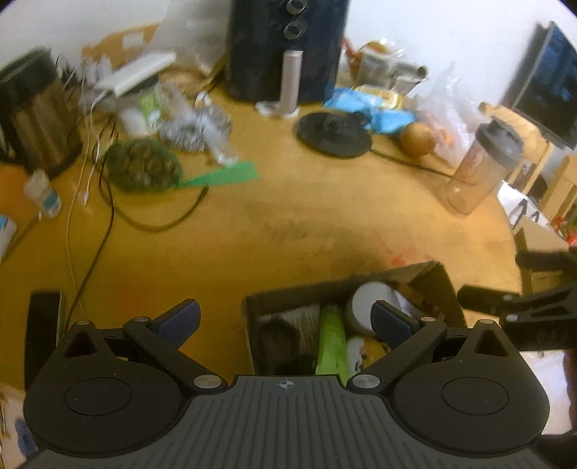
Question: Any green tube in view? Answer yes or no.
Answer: Yes

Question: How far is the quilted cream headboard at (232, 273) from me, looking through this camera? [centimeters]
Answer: Not in view

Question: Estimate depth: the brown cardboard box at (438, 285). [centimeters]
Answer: 26.5cm

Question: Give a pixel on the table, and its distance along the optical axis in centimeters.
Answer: (289, 224), 35.0cm

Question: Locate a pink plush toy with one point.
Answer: Not in frame

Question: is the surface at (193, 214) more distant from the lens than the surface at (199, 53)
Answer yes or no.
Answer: No

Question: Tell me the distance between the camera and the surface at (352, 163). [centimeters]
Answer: 42.7cm

